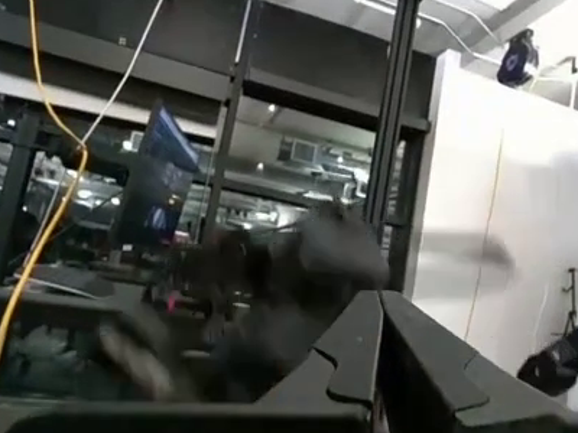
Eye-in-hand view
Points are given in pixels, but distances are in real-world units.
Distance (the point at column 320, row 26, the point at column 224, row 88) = 1.0 metres
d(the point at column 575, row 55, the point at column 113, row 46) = 3.8 metres
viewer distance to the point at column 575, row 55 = 3.9 metres
